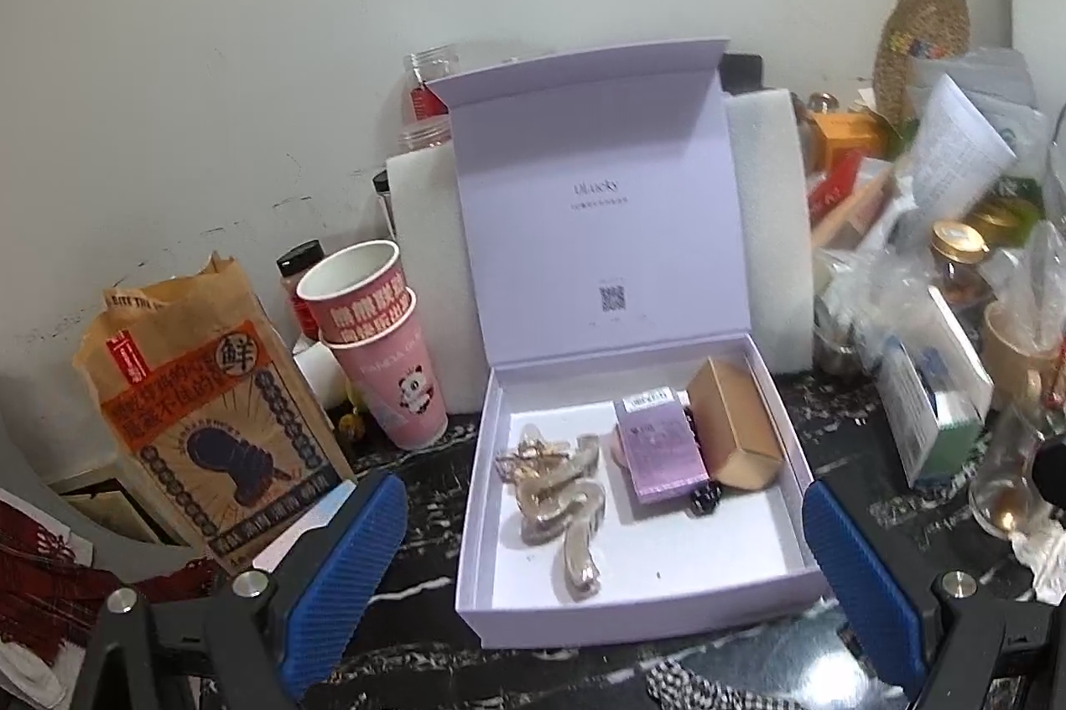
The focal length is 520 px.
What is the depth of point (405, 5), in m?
0.459
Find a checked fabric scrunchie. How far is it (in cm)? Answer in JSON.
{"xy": [725, 697], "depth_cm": 22.4}
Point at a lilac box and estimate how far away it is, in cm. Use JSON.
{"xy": [636, 618], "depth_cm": 26.3}
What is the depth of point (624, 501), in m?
0.372
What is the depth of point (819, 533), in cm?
10.2
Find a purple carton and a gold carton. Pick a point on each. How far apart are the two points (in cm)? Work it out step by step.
Purple carton: pixel (658, 454), depth: about 35.9 cm
Gold carton: pixel (735, 434), depth: about 34.1 cm
Difference in the image plane: about 5.4 cm
Depth difference = 35.9 - 34.1 = 1.8 cm
Distance = sqrt(difference in the image plane^2 + depth difference^2) = sqrt(5.4^2 + 1.8^2) = 5.7 cm
